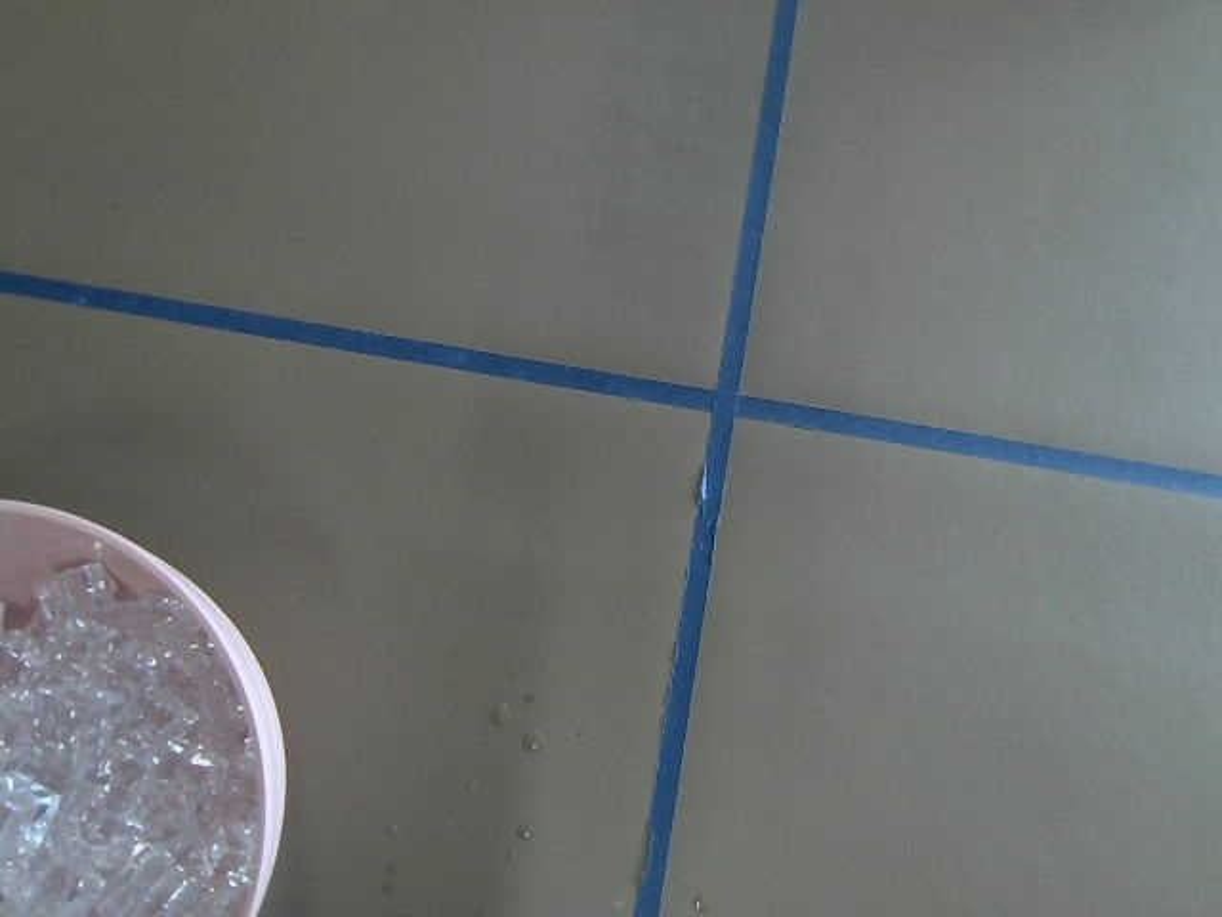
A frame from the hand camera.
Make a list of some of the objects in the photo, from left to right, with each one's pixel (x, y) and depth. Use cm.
1. clear ice cube: [29, 810]; 30.3 cm
2. pink bowl: [37, 543]; 32.1 cm
3. clear ice cube: [86, 589]; 33.6 cm

